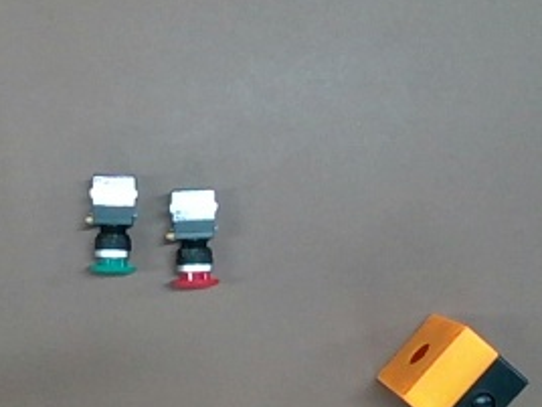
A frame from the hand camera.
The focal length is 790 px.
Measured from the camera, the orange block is 0.577 metres away.
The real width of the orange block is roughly 0.070 metres.
